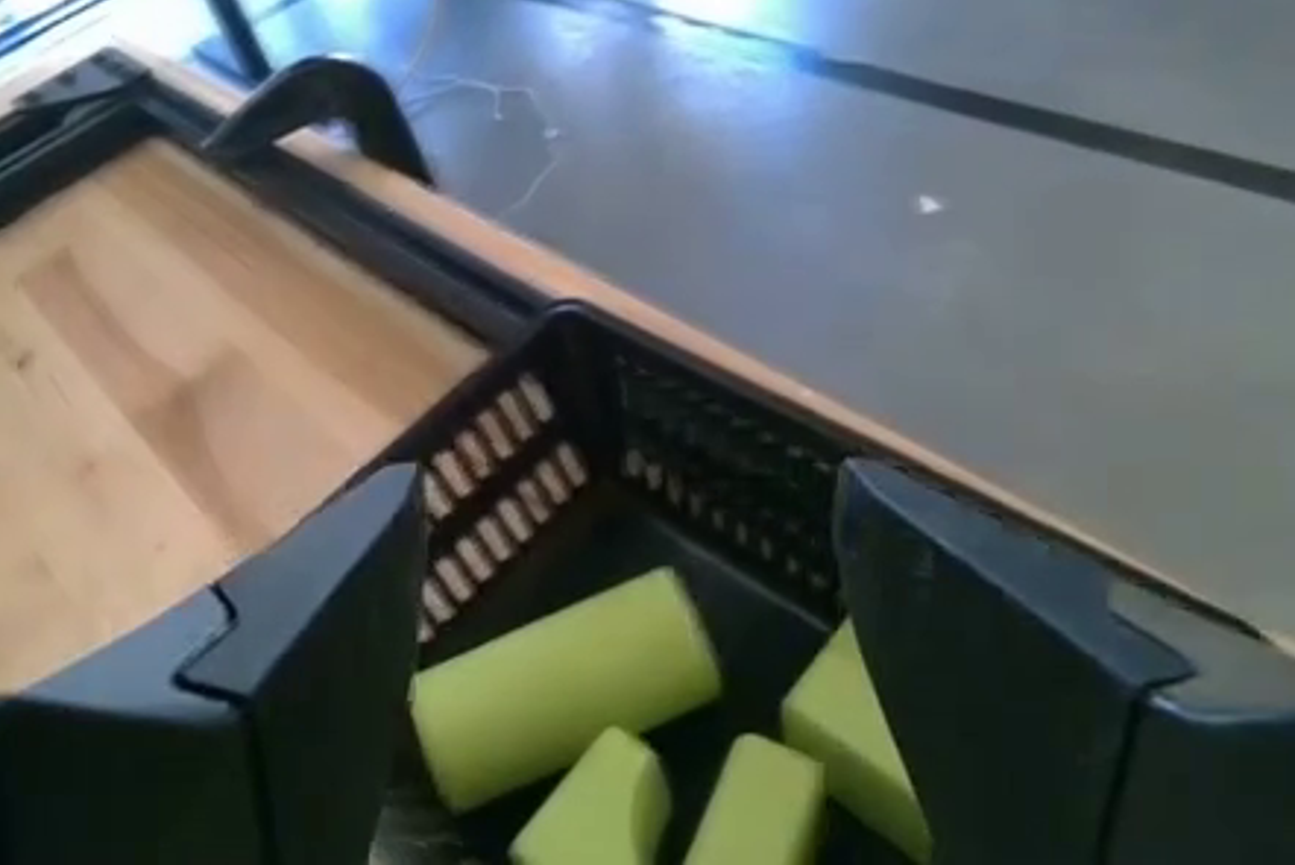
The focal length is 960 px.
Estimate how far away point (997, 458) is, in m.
1.276
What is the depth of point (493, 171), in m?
2.054
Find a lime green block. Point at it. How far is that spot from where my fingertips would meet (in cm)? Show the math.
Where the fingertips would meet: at (647, 502), depth ≈ 10.9 cm
Lime green block: at (763, 816), depth ≈ 16.1 cm
Forward = object depth - fingertip depth = 16.1 - 10.9 = 5.2 cm
Right of the fingertips ≈ 2.5 cm
Down from the fingertips ≈ 6.2 cm
Total distance = sqrt(forward^2 + right^2 + down^2) = sqrt(5.2^2 + 2.5^2 + 6.2^2) = 8.5 cm
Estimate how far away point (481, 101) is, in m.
2.284
